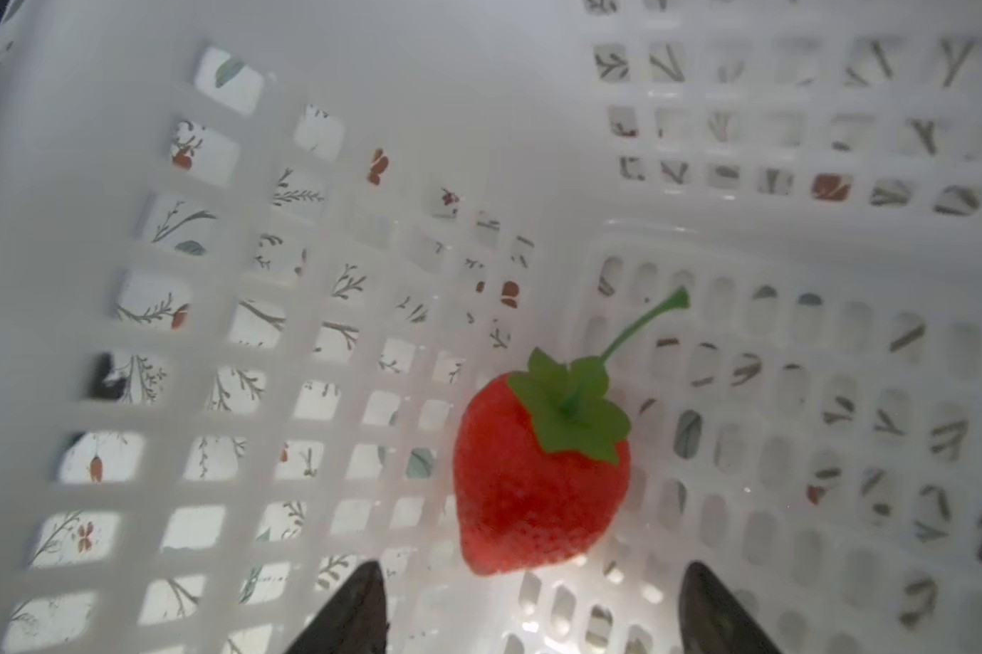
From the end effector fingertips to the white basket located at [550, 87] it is 0.097 m.
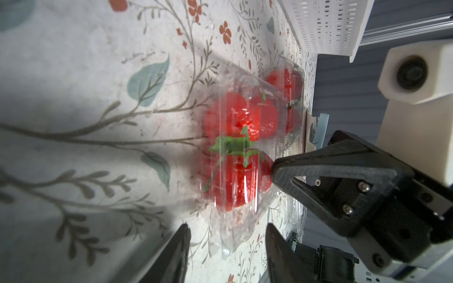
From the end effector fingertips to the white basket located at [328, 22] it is 0.314 m.
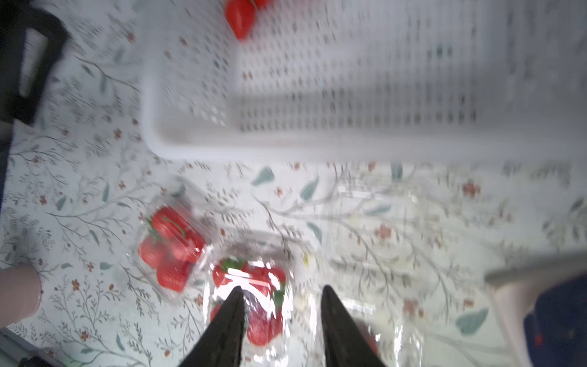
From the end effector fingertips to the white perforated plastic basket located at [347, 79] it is 0.227 m.
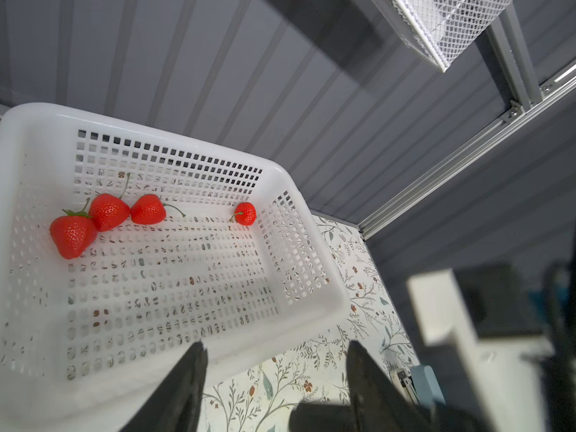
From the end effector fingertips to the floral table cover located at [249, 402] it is 0.250 m.
